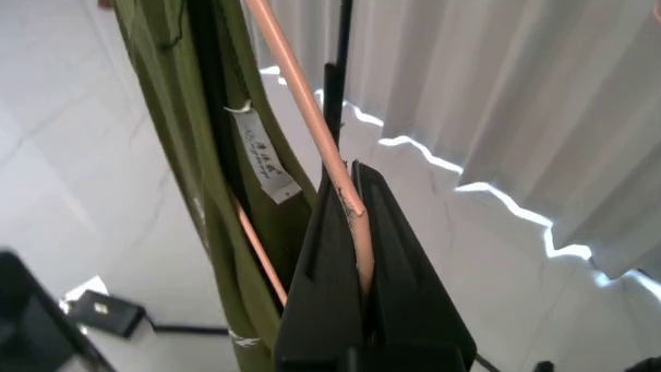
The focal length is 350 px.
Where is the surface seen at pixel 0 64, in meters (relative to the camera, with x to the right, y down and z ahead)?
(-1.814, -0.666, 1.858)

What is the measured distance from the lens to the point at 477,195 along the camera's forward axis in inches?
57.70

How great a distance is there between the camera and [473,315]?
114.0cm

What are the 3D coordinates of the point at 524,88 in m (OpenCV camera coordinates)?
(0.622, -0.313, 1.141)

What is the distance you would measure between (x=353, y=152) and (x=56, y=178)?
1249 mm

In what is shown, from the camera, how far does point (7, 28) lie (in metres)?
2.09

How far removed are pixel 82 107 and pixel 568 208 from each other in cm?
214.4

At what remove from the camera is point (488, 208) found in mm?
1427

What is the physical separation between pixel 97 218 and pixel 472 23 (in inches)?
58.23

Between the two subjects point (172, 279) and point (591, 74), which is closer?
point (591, 74)

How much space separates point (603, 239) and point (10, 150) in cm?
236.0

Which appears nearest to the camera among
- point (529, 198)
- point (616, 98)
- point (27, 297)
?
point (27, 297)

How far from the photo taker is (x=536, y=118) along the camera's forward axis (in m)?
1.18

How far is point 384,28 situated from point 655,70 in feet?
2.75

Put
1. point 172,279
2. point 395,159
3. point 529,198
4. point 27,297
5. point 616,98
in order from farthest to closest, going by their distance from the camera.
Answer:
point 395,159 > point 529,198 > point 172,279 > point 616,98 > point 27,297

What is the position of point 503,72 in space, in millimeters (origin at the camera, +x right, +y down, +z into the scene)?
(559, -368, 1147)

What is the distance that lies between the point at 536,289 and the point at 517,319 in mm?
142

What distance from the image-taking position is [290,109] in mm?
1782

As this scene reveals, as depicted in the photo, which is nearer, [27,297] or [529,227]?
[27,297]

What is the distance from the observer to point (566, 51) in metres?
1.00

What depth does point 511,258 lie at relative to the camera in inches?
50.70

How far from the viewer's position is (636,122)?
0.98m
